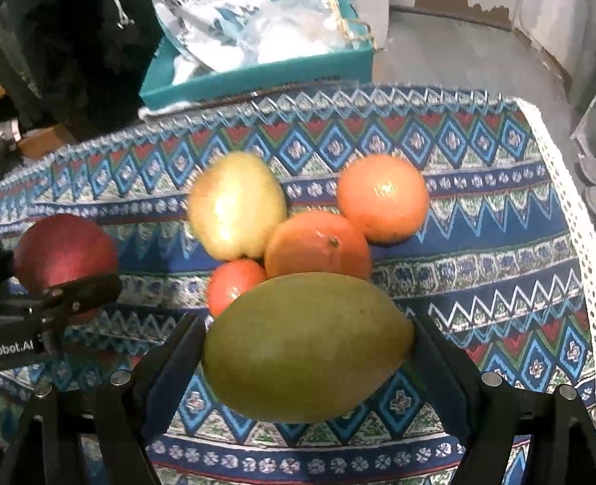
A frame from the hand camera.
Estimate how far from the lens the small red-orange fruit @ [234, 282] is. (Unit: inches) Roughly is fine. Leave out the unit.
7
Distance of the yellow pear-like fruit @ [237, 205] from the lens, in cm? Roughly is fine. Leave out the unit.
19
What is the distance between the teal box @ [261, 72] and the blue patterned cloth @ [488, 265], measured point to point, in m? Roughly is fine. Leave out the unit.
0.36
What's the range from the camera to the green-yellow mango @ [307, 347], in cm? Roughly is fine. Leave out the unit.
9
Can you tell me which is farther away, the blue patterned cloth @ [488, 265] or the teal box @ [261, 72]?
teal box
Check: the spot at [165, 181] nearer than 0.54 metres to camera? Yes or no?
yes
